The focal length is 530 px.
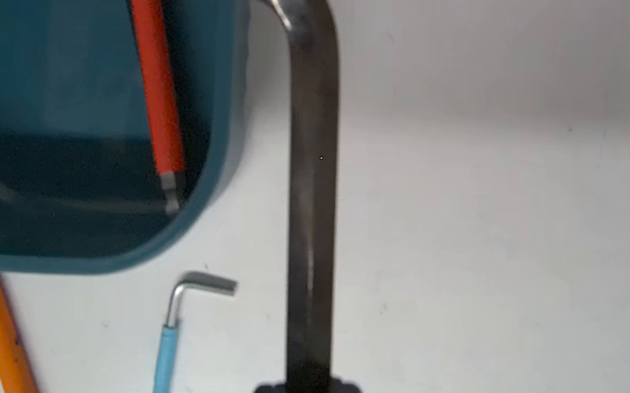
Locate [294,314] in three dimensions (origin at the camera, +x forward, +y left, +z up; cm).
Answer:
(9.0, 0.3, -1.7)

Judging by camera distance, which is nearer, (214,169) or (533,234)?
(214,169)

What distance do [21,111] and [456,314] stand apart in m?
0.22

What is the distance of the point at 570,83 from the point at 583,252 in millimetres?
66

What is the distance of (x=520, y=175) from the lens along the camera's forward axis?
0.23m

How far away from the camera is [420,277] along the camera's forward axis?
23.9cm

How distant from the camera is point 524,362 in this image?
237 mm

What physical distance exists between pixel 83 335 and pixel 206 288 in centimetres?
6.5

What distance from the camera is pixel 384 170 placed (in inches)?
9.36

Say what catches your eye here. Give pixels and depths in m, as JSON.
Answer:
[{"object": "black hex key", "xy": [313, 173], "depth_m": 0.086}]

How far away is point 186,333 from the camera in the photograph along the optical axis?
0.25 m

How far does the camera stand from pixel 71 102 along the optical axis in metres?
0.25

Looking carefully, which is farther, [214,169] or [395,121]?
[395,121]

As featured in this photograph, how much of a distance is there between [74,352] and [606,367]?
231 millimetres

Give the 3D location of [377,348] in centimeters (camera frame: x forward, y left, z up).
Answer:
(24.3, -2.6, -5.9)

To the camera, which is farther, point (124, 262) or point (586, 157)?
point (586, 157)

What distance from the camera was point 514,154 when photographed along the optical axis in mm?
233

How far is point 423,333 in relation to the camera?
24.1 cm
